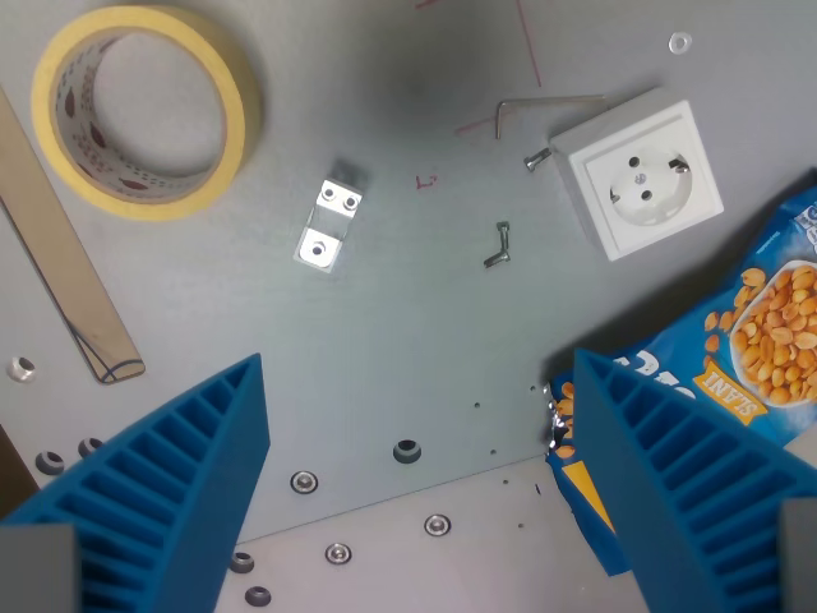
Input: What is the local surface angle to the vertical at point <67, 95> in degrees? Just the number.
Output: 0
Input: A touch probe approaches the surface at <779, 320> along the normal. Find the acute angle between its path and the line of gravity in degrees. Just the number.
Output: 4
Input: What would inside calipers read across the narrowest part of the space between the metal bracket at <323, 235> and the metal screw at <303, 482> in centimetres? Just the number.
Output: 14.4
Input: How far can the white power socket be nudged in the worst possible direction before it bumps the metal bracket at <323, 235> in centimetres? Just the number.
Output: 10.0
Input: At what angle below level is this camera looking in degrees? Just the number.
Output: 70
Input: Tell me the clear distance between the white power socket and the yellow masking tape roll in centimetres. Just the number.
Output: 14.8
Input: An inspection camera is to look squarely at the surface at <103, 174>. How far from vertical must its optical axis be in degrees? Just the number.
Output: 87
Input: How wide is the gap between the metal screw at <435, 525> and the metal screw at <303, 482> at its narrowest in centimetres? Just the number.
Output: 7.3
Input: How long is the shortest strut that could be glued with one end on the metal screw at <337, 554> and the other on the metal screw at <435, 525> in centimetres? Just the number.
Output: 5.1
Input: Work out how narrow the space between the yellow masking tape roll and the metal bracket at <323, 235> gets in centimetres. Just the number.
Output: 3.8
